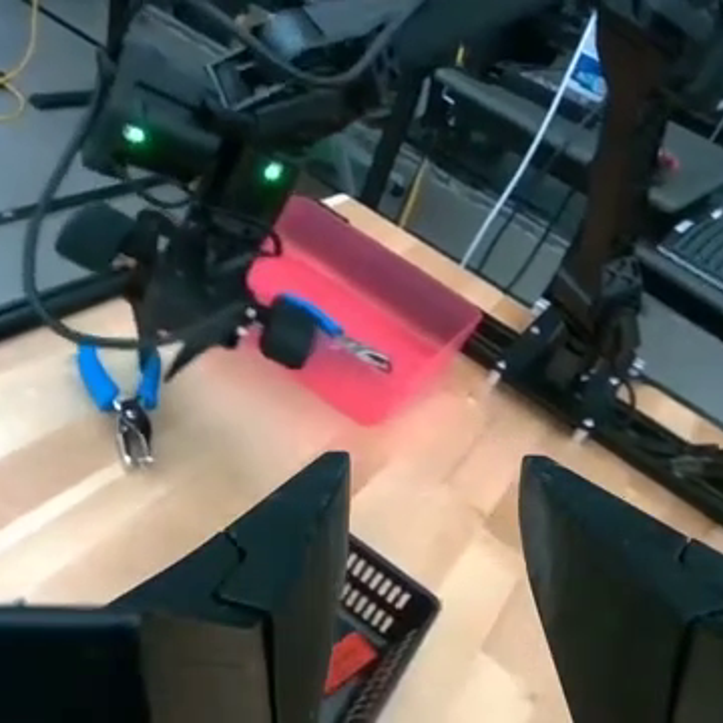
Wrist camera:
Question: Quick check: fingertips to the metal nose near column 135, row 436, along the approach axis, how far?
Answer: 0.336 m

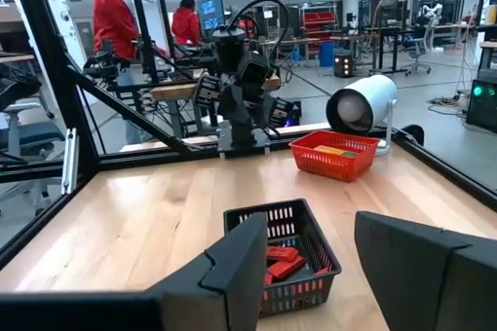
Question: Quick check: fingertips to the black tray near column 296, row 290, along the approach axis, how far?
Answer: 0.154 m

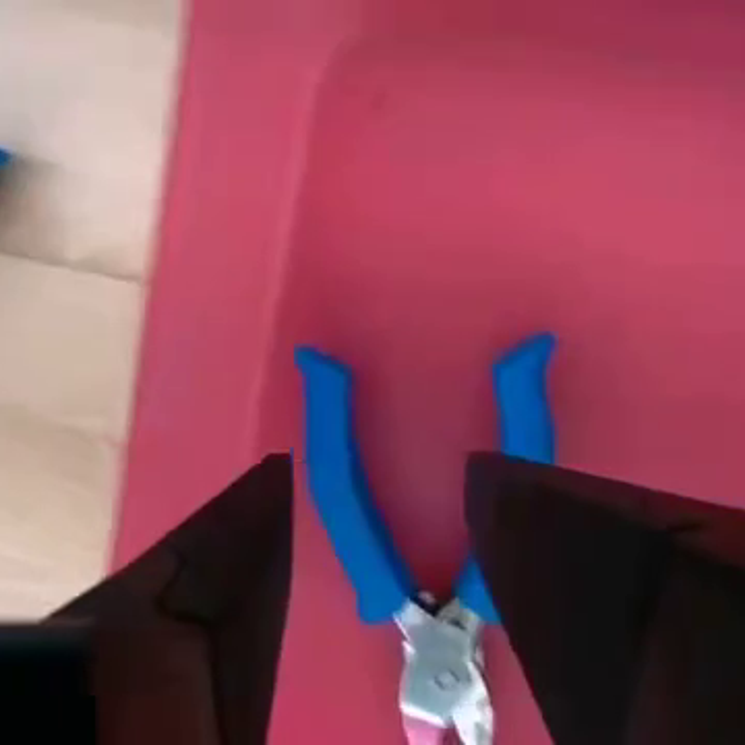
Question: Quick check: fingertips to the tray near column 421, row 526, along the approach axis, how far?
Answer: 0.066 m

